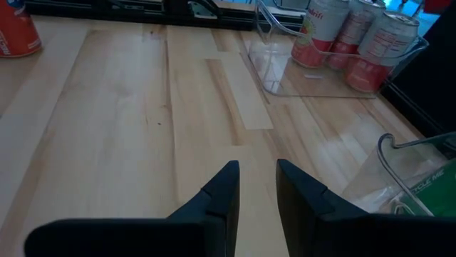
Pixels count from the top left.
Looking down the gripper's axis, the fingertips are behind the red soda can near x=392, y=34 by 28.1 centimeters.
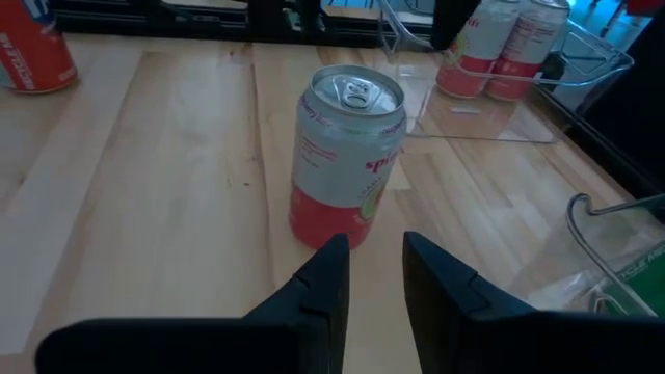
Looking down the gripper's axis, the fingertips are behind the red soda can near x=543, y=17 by 33.1 centimeters.
